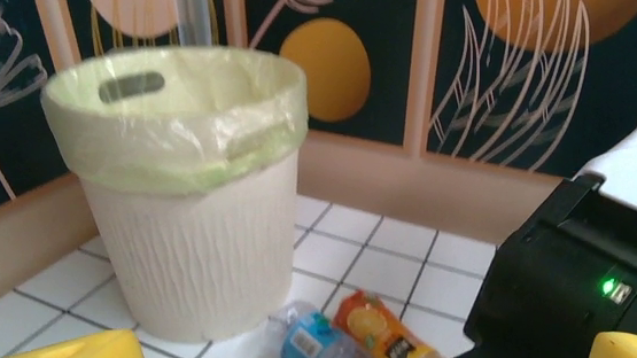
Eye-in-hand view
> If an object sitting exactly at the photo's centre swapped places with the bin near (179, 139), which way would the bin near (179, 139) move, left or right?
right
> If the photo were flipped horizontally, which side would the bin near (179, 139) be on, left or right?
right
